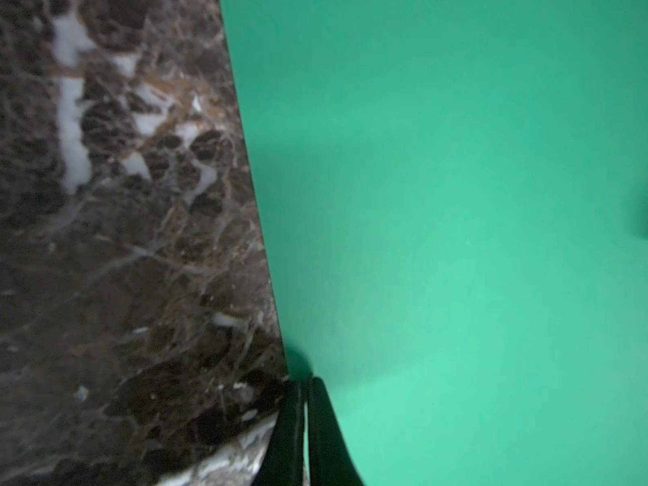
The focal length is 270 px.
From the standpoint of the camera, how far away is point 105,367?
7.3cm

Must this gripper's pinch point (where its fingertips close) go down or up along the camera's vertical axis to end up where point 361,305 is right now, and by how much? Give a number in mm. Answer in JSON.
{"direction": "up", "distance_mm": 28}

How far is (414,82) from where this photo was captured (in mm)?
84

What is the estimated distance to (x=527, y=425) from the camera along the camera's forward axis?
13.3 cm

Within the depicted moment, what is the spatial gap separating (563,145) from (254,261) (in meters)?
0.120

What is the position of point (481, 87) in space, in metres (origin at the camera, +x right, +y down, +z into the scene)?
(0.050, -0.047, 0.091)

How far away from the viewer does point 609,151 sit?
0.119 m

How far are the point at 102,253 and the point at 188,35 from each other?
5.7cm

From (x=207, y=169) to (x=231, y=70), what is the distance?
0.084ft

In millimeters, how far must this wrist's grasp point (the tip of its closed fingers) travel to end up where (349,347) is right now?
22

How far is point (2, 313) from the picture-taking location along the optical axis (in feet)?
0.202

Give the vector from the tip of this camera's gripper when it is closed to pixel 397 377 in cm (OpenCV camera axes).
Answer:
(3.5, -0.1, 1.0)

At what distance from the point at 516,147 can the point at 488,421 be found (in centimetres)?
10.6

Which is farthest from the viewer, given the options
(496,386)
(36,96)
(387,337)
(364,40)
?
(496,386)

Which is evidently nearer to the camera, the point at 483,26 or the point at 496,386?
the point at 483,26

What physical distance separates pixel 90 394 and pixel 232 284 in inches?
1.89

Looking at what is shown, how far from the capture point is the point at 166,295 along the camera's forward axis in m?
0.075

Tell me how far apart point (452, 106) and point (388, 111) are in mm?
22

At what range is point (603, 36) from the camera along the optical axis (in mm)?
105

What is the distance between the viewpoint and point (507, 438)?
130 millimetres

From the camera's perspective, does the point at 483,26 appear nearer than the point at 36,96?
No

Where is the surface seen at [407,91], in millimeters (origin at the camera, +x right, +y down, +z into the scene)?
(25, -43, 83)

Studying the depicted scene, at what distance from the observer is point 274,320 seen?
0.088 metres

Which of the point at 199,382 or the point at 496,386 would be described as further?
the point at 496,386

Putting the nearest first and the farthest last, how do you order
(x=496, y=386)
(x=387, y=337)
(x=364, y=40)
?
1. (x=364, y=40)
2. (x=387, y=337)
3. (x=496, y=386)

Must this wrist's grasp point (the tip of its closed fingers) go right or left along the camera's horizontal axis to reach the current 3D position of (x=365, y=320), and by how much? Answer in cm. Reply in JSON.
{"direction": "right", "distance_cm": 2.2}

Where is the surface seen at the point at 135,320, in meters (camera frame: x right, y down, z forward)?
(-0.053, 0.020, 0.073)
